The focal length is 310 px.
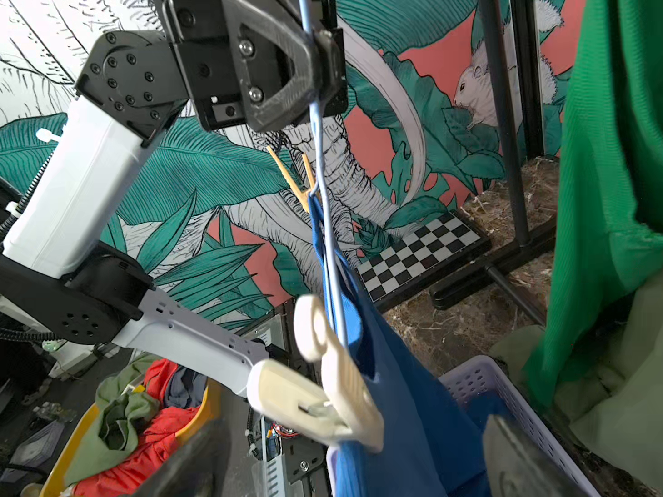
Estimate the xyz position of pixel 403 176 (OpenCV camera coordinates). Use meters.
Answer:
(0.177, -0.161, 0.734)

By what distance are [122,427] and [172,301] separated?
324mm

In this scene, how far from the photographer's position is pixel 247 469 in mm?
537

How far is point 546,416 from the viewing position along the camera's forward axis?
0.360 meters

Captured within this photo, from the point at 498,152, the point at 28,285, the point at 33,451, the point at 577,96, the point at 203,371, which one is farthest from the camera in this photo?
the point at 33,451

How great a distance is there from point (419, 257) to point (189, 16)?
1.886 feet

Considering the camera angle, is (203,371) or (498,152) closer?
(203,371)

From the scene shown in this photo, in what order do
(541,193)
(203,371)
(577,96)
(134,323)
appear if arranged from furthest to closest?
(541,193)
(203,371)
(134,323)
(577,96)

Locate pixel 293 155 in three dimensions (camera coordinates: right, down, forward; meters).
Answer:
(-0.077, -0.180, 0.655)

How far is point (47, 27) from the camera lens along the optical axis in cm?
49.2

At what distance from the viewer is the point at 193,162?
624 mm

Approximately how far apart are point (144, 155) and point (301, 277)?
0.552 meters

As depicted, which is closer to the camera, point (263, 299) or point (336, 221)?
point (336, 221)

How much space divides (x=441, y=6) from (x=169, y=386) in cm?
88.0

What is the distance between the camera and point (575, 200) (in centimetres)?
19.9

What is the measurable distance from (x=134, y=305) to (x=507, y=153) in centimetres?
53.2

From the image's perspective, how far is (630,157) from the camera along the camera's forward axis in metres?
0.184

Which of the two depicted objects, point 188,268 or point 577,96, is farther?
point 188,268

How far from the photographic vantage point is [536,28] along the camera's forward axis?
612 millimetres

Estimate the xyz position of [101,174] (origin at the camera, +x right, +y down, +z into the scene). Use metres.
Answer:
(-0.192, -0.057, 0.273)

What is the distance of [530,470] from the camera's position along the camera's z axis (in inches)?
2.64

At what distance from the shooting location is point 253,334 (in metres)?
0.795

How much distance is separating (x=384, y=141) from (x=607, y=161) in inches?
21.15
